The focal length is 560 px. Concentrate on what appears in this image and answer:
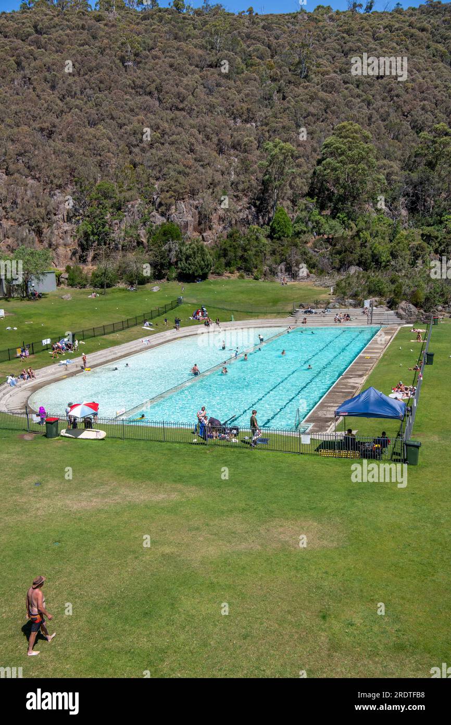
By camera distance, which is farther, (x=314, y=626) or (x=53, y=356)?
(x=53, y=356)

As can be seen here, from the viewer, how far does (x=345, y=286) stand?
69.4 meters

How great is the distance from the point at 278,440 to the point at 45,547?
12.7 m

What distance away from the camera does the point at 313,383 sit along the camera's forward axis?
39375 millimetres

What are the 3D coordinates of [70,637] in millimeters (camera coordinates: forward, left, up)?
(11477, 3186, -5631)

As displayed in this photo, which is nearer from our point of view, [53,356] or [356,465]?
[356,465]

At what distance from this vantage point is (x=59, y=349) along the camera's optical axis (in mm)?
44812

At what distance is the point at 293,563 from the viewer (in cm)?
1414

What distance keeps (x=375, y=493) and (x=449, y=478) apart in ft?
9.67

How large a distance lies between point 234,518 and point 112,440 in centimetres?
1035

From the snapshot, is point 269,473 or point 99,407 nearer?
point 269,473

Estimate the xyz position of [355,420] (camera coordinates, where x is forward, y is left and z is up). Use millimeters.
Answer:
(28719, -6665, -2952)

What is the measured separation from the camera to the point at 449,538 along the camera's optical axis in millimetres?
15109

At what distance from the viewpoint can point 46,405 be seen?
3419 centimetres

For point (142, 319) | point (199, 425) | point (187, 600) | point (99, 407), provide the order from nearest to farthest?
point (187, 600) → point (199, 425) → point (99, 407) → point (142, 319)

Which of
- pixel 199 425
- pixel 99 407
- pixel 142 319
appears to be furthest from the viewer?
pixel 142 319

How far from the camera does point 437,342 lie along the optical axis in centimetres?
4656

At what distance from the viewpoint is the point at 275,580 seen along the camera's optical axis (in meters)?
13.4

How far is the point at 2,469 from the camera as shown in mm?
21234

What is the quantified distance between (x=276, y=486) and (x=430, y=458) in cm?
647

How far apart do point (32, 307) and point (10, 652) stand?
49.6 metres

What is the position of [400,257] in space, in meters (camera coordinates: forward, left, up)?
(79.31, -24.82, 14.79)

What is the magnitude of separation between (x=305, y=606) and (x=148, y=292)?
59113 millimetres
